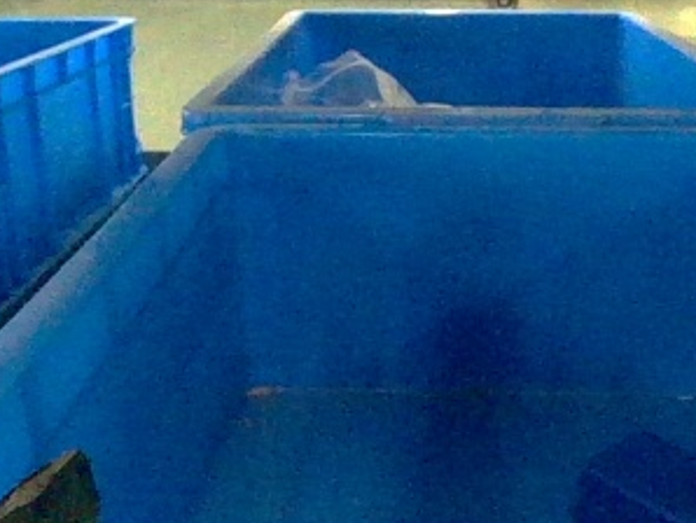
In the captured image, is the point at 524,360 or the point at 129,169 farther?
the point at 129,169

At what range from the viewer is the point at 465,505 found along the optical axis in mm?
448

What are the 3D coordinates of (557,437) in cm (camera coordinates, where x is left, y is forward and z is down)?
(-11.1, 49.5, 9.4)

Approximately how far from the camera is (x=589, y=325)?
1.697 feet

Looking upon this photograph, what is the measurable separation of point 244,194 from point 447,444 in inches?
6.71

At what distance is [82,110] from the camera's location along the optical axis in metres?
0.849

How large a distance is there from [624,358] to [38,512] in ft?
1.546

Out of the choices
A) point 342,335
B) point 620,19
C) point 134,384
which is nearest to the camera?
point 134,384

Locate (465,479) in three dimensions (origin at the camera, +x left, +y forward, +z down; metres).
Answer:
(-0.059, 0.467, 0.109)

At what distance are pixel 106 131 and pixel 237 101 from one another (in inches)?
12.98

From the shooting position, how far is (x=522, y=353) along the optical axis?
0.527 metres

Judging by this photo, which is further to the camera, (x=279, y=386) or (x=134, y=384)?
(x=279, y=386)

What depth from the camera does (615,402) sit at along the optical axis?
0.523 metres

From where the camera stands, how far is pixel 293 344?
537 mm

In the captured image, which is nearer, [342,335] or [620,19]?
[342,335]

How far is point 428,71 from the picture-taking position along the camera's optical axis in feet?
3.192

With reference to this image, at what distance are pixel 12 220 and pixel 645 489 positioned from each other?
1.661 ft

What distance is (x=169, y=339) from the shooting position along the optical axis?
1.309 ft

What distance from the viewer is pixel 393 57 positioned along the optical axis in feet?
3.195

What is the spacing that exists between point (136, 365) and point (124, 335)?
1.8 cm

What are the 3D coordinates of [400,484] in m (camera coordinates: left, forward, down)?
(-0.026, 0.465, 0.111)

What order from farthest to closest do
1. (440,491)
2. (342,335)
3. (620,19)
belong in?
(620,19), (342,335), (440,491)

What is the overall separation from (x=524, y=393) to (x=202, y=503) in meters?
0.192
